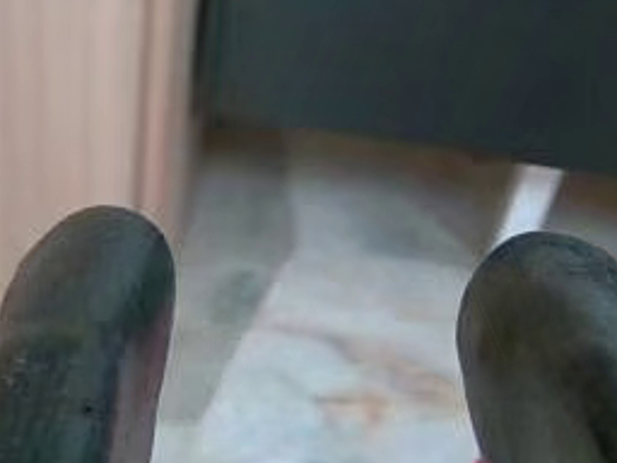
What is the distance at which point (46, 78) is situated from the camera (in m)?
0.684

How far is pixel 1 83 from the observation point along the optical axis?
2.260ft

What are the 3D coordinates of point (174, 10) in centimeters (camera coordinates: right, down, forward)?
(-9.5, -15.4, 68.7)

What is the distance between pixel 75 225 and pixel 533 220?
39.93 inches

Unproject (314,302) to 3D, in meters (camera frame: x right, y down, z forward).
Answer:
(0.004, 0.077, 1.063)

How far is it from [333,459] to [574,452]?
847 millimetres

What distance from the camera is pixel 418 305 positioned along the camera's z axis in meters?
1.089

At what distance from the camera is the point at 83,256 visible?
92 millimetres

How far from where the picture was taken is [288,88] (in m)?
0.877

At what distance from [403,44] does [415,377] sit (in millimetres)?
343

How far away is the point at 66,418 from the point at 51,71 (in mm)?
647

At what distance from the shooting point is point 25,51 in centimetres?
67.1

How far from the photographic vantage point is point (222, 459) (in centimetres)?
87.9

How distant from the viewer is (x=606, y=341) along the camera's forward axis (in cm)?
8.2

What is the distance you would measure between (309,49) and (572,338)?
2.583 ft

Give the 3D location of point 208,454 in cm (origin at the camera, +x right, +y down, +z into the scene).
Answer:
(-9.1, 20.2, 88.1)

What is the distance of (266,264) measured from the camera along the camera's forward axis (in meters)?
1.101
